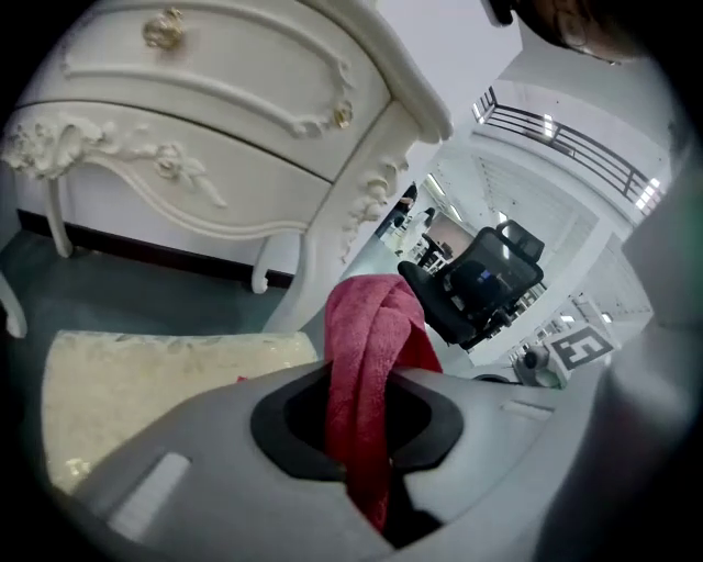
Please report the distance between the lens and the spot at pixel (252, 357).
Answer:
Estimated at 16.3 centimeters.
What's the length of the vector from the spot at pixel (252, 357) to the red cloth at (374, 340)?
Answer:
Close to 15.8 centimeters.
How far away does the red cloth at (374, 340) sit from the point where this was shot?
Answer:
I'd say 8.8 centimeters.
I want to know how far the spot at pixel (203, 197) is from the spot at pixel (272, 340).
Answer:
About 18.1 centimeters, straight-line.
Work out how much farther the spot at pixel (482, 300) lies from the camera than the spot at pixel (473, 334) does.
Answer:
It's 12.6 centimeters farther away.
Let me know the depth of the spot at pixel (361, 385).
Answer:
7.6 centimeters or so.
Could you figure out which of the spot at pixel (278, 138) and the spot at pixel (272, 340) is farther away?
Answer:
It would be the spot at pixel (272, 340).
